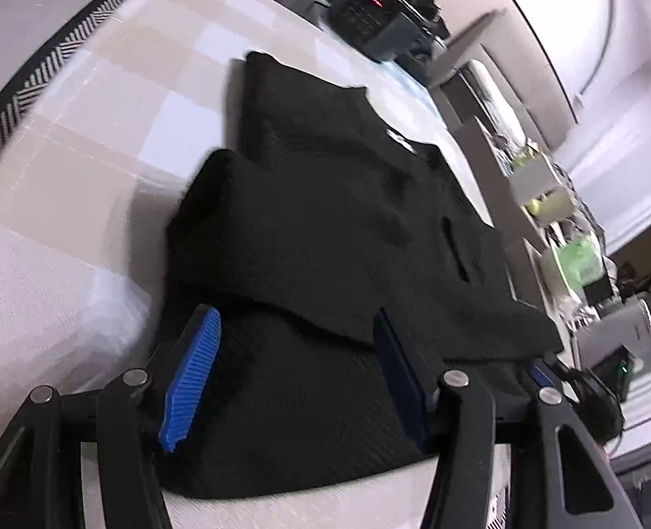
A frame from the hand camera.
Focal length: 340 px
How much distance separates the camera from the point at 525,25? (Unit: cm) Looks like 227.0 centimetres.
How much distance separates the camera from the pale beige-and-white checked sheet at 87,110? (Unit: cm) Looks like 16.7 centimetres.
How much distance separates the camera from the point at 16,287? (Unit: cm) Looks like 11.0 centimetres.
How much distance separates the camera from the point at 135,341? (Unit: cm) Looks like 14.8 centimetres.
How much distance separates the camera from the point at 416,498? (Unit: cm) Looks like 23.9 centimetres.
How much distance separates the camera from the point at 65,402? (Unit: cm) Looks like 6.1 centimetres.
